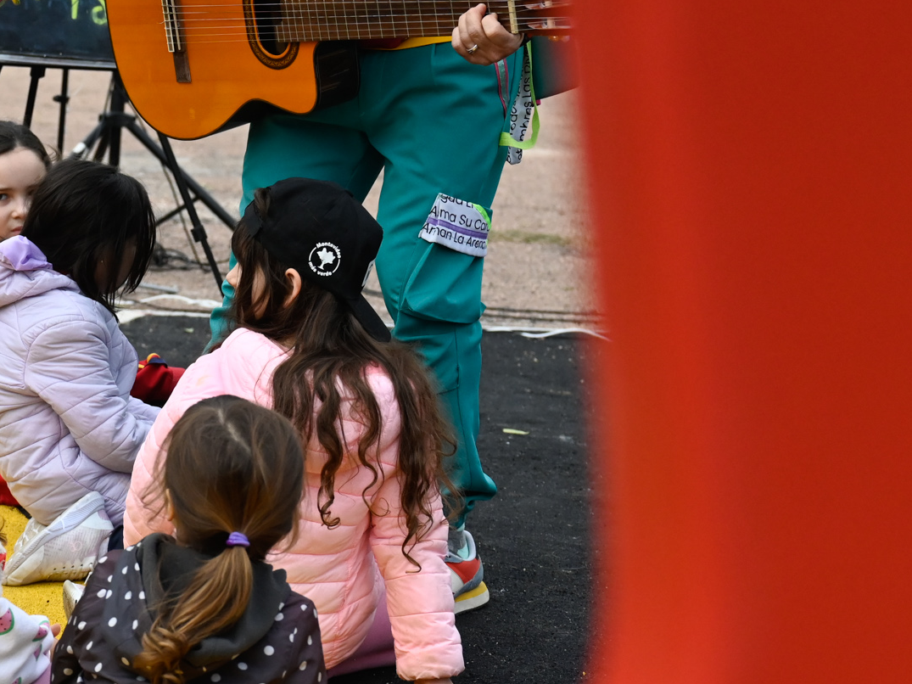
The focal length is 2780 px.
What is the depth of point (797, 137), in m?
1.783
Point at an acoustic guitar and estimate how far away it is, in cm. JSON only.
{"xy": [261, 17], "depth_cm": 446.2}
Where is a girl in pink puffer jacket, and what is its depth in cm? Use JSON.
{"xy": [340, 434], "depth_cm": 385.9}
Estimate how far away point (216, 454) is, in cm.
343.7
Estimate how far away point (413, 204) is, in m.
4.261
